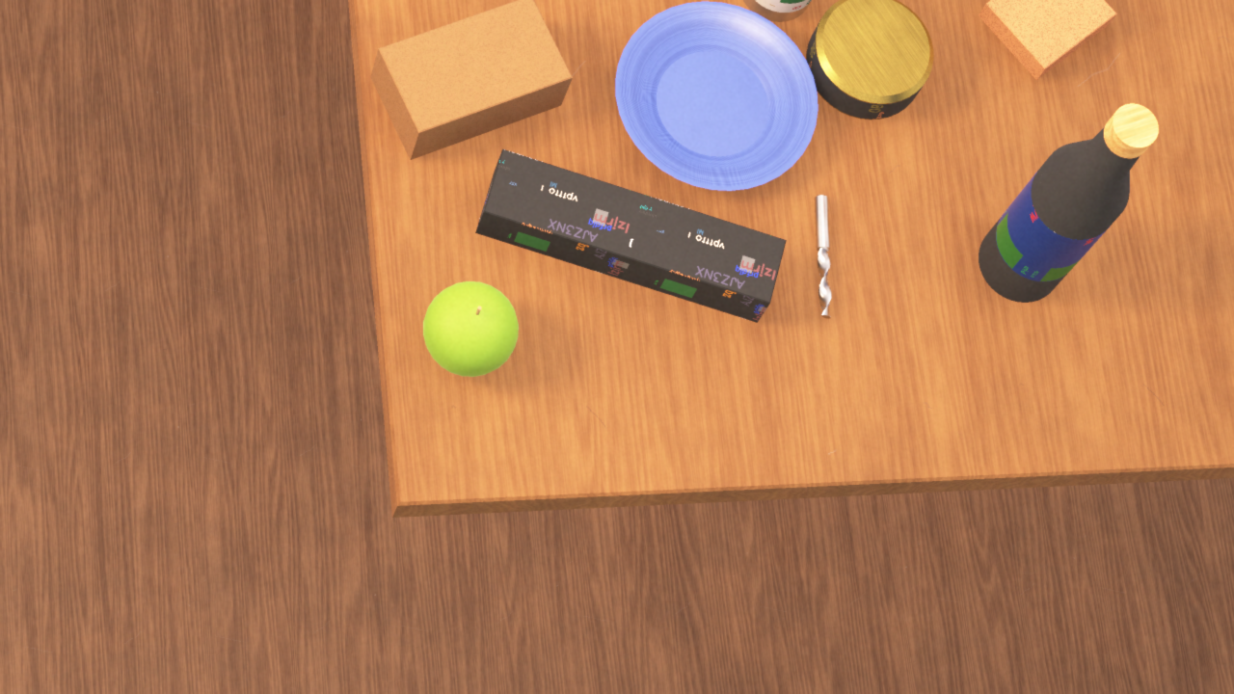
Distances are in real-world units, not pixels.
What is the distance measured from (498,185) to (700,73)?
0.611ft

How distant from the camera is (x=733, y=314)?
204.8cm

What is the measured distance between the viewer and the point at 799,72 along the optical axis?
2.105m

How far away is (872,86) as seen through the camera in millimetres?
2091

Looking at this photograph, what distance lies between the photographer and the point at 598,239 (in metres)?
2.008

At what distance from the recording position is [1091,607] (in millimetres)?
3013

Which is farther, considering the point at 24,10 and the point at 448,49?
the point at 24,10

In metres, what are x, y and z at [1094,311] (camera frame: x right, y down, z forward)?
(0.332, -0.024, 2.103)

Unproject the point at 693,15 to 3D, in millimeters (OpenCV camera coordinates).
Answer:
(53, -230, 2105)

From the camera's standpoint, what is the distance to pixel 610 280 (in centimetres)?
204.1

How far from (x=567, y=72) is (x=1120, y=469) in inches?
18.24

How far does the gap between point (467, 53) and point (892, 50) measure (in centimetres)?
30.1

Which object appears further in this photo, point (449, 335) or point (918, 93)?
point (918, 93)

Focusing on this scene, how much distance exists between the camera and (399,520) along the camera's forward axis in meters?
2.905

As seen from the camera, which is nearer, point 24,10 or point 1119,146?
point 1119,146

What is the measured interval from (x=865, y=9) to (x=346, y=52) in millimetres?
1056

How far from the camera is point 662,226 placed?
2.020m
